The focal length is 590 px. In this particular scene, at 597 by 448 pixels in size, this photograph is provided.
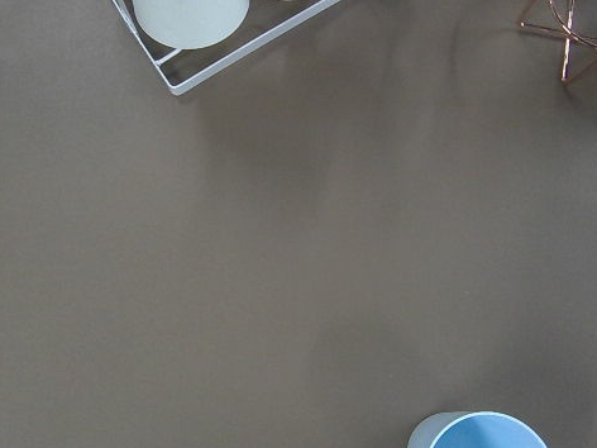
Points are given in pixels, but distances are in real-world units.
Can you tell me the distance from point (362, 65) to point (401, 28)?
4.5 cm

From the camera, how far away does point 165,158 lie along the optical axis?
0.442 meters

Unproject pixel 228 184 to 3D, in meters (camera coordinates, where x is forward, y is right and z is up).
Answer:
(0.440, -0.053, 0.030)

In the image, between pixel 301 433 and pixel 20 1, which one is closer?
pixel 301 433

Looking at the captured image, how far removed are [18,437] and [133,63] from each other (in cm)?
28.5

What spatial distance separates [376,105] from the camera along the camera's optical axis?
1.501 feet

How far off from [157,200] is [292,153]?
107mm

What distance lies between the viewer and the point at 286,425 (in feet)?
1.332

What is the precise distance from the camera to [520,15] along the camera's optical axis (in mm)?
470

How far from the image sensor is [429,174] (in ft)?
1.469

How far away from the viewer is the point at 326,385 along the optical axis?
1.354 feet

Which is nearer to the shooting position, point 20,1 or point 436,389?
point 436,389

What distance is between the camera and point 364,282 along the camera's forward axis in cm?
42.9

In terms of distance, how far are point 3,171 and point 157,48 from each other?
149 millimetres

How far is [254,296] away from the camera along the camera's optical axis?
16.67 inches

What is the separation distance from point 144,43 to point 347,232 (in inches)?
8.48

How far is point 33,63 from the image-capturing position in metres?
0.451

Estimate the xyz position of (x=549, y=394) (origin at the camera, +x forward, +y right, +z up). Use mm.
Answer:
(418, 176, -119)

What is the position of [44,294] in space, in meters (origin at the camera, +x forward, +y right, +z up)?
(0.417, -0.182, -0.050)

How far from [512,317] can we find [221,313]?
209 millimetres
